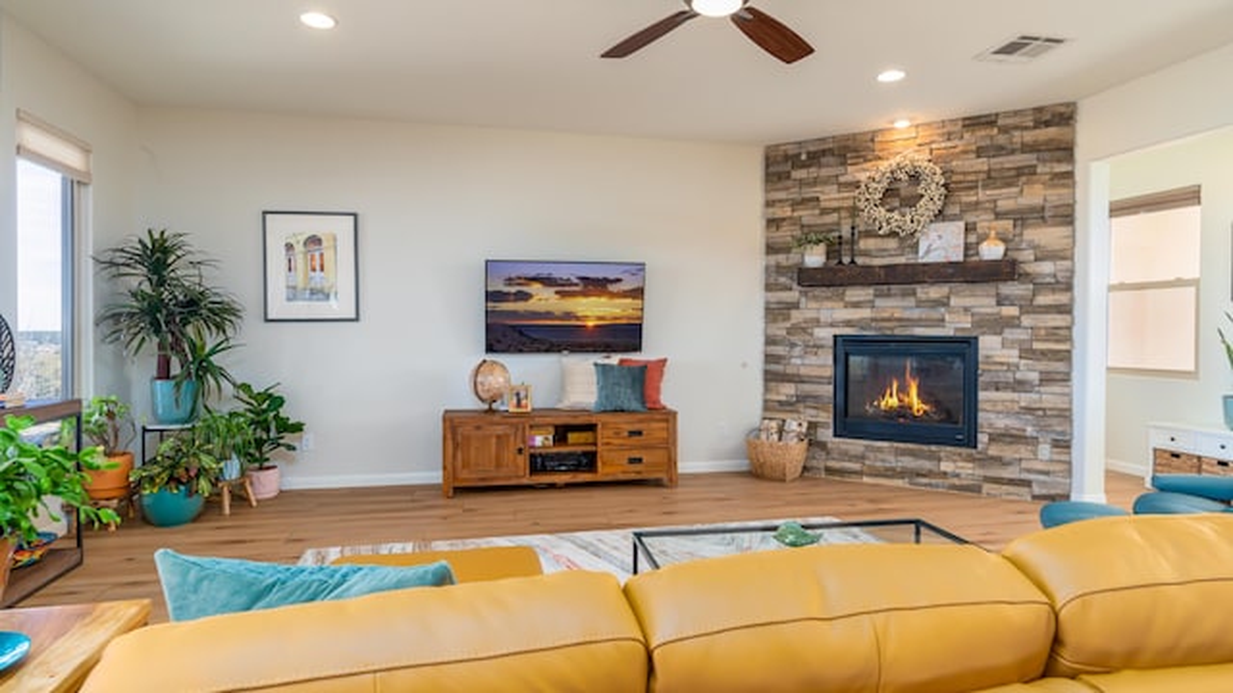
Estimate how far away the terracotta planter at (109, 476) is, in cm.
386.7
